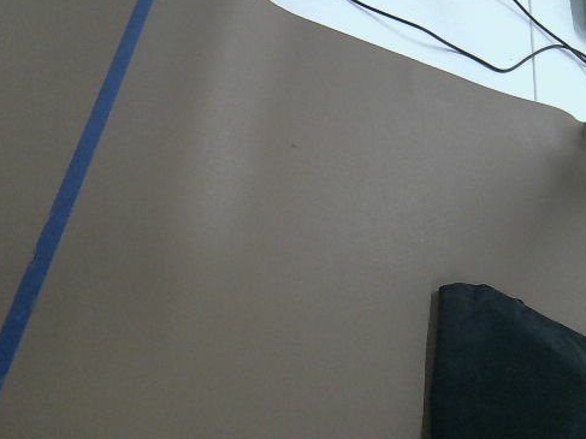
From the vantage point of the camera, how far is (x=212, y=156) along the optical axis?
1.161 ft

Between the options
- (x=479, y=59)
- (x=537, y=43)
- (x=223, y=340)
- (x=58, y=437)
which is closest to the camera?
(x=58, y=437)

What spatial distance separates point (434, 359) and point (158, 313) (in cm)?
16.8

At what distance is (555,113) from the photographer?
18.56 inches

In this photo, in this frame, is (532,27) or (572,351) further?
(532,27)

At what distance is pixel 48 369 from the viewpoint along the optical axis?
0.272 m

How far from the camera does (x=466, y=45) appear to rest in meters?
0.647

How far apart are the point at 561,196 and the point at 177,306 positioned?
308mm

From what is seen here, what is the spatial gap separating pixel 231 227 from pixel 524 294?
207 millimetres

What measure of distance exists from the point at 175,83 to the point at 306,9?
0.272 m

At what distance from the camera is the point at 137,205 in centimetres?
32.4

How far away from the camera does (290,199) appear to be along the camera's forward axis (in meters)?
0.358

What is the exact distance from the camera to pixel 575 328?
382 millimetres

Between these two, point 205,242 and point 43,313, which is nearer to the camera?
point 43,313

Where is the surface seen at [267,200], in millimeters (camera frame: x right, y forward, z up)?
(-16, 352, 12)

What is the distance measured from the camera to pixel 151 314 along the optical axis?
29.9 centimetres

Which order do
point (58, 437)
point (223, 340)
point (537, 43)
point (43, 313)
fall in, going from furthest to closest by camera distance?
point (537, 43), point (223, 340), point (43, 313), point (58, 437)

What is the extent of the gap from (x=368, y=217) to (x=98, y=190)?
0.554ft

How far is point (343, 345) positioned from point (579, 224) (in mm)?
228

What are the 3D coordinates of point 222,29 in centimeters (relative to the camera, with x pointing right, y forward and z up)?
(-5.0, 40.2, 13.4)

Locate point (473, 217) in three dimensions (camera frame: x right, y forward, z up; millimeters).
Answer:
(129, 398, 2)

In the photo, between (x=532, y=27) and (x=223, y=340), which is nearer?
(x=223, y=340)

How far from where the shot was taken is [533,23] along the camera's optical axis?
0.705m
